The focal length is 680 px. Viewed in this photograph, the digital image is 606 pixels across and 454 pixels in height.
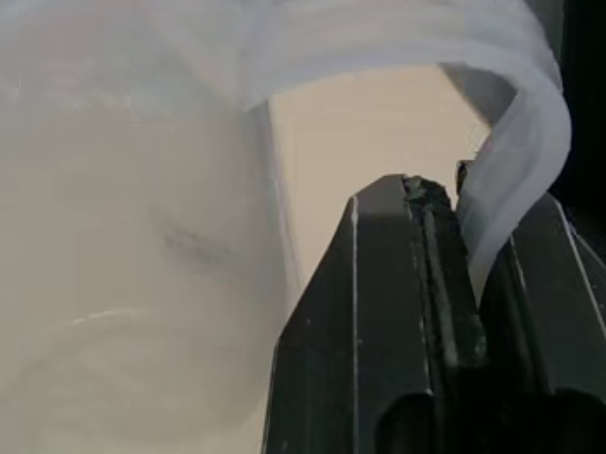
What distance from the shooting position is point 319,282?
67 millimetres

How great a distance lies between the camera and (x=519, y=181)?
0.221ft

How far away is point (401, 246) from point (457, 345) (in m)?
0.012

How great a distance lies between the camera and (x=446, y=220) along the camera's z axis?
7.2 cm

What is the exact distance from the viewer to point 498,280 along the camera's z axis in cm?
6.4

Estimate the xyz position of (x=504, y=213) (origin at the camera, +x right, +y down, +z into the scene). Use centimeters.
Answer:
(2.0, -0.1, 6.7)

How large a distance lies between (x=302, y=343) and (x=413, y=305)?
1.1 cm

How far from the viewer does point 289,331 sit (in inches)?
2.51

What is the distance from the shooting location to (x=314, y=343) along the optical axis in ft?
0.202

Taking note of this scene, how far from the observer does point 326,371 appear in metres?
0.059

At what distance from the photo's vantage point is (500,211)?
67 millimetres

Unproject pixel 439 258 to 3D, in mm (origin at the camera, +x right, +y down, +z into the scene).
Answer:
(14, 3, 67)

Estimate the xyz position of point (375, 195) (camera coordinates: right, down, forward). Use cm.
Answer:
(0.8, -0.3, 7.5)

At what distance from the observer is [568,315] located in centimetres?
6.0
